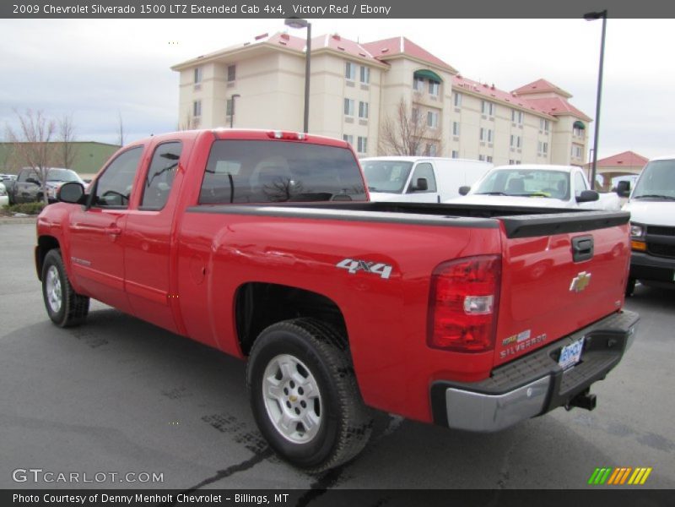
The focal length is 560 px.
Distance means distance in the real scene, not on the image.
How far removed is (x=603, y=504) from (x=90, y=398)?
3.45 metres

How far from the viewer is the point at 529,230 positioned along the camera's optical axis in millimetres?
2611

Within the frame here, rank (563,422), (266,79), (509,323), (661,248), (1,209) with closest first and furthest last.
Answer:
(509,323), (563,422), (661,248), (1,209), (266,79)

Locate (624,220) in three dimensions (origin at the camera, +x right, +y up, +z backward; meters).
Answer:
(1.88, 0.21, -3.69)

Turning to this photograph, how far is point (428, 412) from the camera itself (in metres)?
2.60

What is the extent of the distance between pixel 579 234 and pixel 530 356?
29.7 inches

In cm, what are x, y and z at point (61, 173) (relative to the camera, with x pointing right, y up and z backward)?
(-1098, 317, -2236)

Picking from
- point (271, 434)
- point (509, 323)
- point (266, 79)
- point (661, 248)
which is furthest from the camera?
point (266, 79)

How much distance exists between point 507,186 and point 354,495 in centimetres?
783

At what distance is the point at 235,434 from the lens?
3654 millimetres

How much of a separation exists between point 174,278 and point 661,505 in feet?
10.6

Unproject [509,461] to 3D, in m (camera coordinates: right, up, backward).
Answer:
(1.03, -1.25, -3.38)

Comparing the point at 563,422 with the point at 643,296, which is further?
the point at 643,296

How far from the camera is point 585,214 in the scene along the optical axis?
3271mm

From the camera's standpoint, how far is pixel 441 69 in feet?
179

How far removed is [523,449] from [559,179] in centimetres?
721

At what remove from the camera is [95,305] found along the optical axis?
708 cm

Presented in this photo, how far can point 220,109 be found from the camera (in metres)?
52.8

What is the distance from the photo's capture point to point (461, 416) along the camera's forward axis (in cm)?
249

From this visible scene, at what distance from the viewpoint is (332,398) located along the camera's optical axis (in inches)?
114

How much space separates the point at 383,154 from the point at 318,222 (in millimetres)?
47520

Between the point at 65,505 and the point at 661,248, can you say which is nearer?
the point at 65,505

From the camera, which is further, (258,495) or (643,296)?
(643,296)
